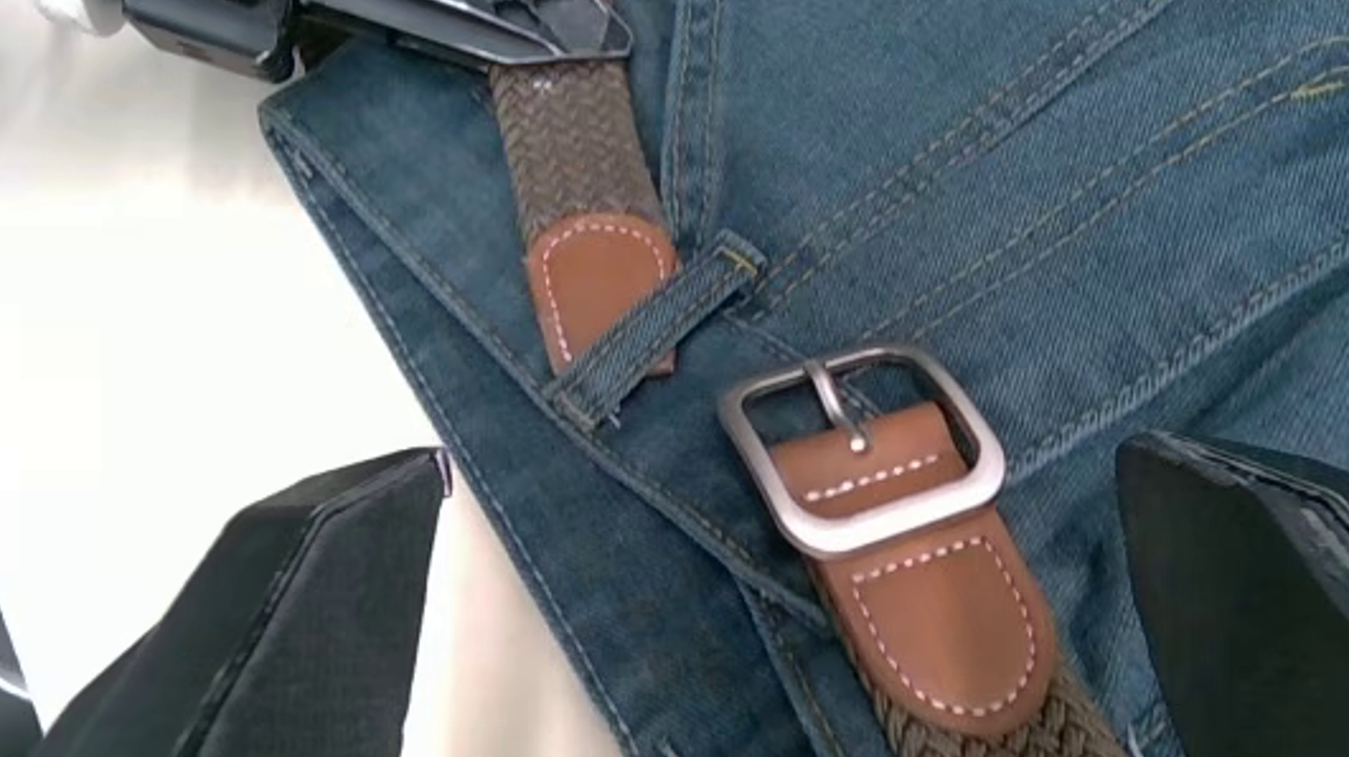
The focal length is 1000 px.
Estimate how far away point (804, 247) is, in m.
0.202
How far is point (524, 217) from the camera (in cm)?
20.7
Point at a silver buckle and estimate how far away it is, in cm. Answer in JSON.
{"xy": [816, 537], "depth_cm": 15.5}
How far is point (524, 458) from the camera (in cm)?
19.7
